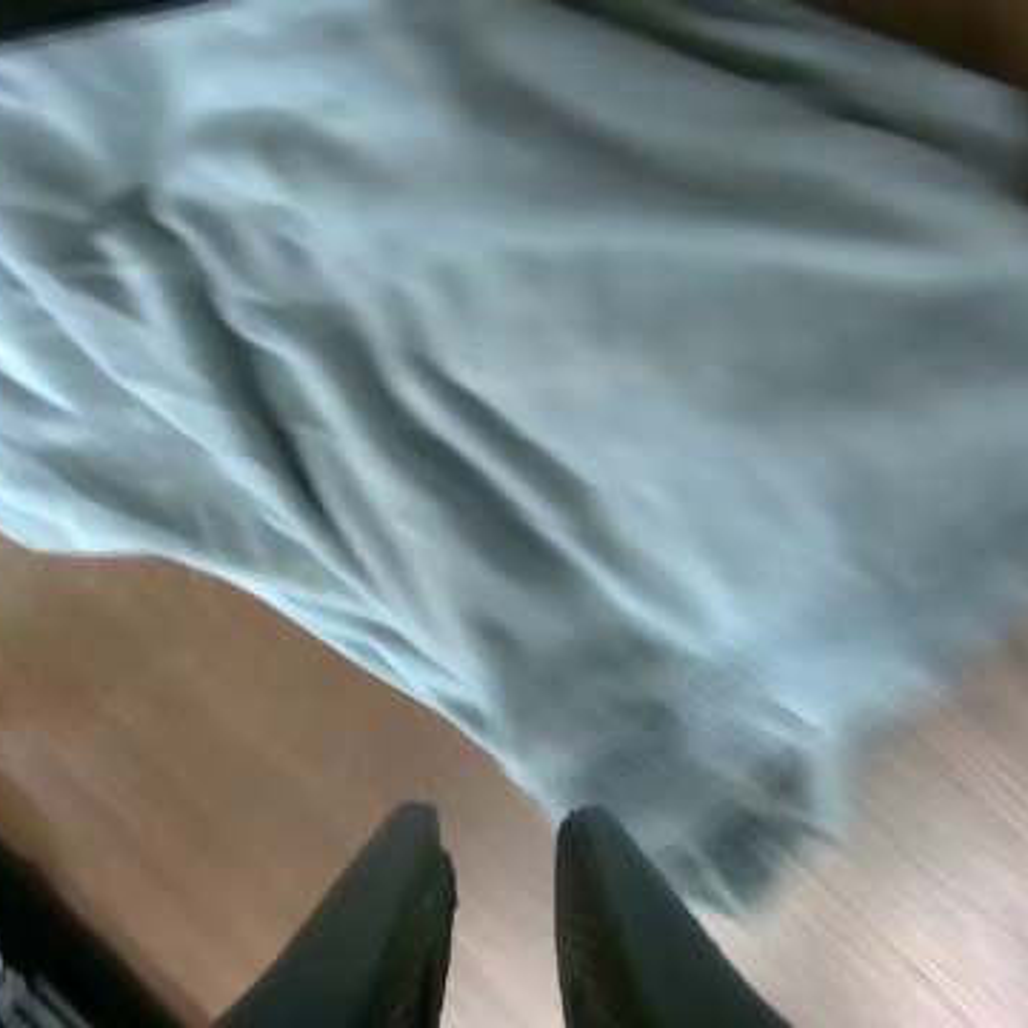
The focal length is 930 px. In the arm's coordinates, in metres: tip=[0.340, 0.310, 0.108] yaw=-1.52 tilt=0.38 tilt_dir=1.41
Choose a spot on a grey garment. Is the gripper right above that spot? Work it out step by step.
Grey garment: pixel (541, 324)
Spot straight below the gripper: (689, 524)
Gap right in the picture ≈ -0.031 m
Gap up in the picture ≈ 0.038 m
Picture right, in the arm's axes = (cos(yaw), sin(yaw)) = (cos(-1.52), sin(-1.52)) = (0.051, -0.999)
Picture up, in the arm's axes = (-sin(yaw), cos(yaw)) = (0.999, 0.051)
Move = gap right × picture right + gap up × picture up = -0.031 × (0.051, -0.999) + 0.038 × (0.999, 0.051) = (0.036, 0.033) m
Target = tip + move = (0.340, 0.310) + (0.036, 0.033) = (0.376, 0.343) m
Length of the move = √(0.036² + 0.033²) = 0.049 m
Lined up (within 0.02 m)? 0.049 ≥ 0.02, so no
